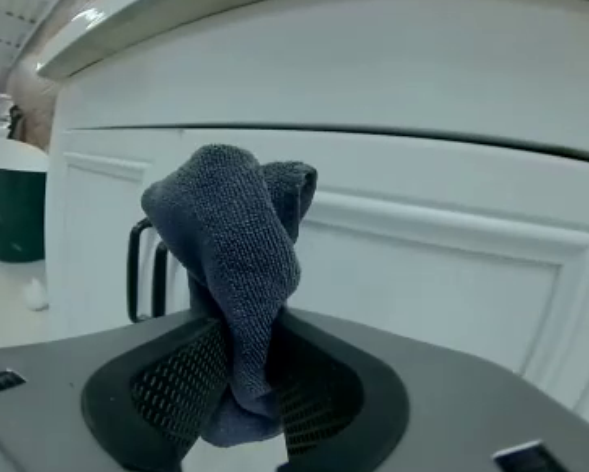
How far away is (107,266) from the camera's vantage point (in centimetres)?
25.2

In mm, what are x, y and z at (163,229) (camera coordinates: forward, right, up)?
(83, -48, 1)

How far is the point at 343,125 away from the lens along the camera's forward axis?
5.11 inches

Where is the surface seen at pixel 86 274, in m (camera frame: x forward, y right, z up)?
(0.282, -0.290, -0.072)

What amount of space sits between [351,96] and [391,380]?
13.2 centimetres

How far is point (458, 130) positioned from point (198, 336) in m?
0.150

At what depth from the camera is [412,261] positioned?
0.136m

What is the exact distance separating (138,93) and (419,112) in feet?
0.801

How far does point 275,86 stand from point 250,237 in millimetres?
114

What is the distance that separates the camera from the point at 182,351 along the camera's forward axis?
0.070 m

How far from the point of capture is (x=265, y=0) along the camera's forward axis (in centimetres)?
12.5

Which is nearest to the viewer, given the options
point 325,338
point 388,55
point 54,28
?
point 325,338

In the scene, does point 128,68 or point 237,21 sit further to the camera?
point 128,68

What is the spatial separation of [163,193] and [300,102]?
0.103m

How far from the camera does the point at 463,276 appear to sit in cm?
12.8

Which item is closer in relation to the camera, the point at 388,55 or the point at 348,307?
the point at 388,55

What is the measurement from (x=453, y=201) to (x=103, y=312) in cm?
39.3

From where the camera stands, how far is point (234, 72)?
0.145 m

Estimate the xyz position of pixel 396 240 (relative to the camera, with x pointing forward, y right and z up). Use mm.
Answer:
(136, 57, -4)

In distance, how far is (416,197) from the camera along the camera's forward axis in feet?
0.410

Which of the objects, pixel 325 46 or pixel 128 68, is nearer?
pixel 325 46

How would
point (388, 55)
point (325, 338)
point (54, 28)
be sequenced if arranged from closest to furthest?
point (325, 338), point (388, 55), point (54, 28)

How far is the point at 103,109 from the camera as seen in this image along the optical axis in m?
0.210
